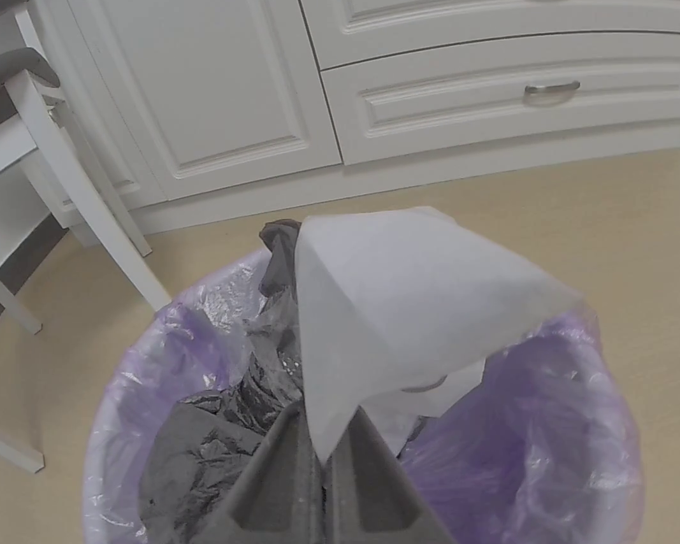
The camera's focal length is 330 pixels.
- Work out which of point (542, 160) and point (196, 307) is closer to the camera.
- Point (196, 307)
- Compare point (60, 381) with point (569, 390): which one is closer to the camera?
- Point (569, 390)
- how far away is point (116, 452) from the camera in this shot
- Roughly 13.0 cm
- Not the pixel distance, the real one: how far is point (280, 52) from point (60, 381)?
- Roughly 68.9 cm
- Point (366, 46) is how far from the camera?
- Roughly 44.4 cm
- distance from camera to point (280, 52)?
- Roughly 45.1 cm
